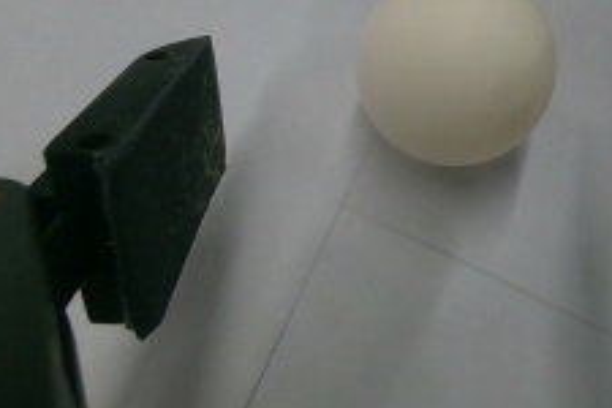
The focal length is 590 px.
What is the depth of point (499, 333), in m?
0.117
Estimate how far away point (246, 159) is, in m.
0.122
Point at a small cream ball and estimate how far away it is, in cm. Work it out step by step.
Location: (458, 63)
Opposite edges: (360, 65), (556, 65)
Span in the image = 556 - 360 = 196 px
Actual span ≈ 3.7 cm
Distance = focal length × actual span / span in the image = 590 × 3.7 / 196 = 11.1 cm
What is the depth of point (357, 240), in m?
0.119
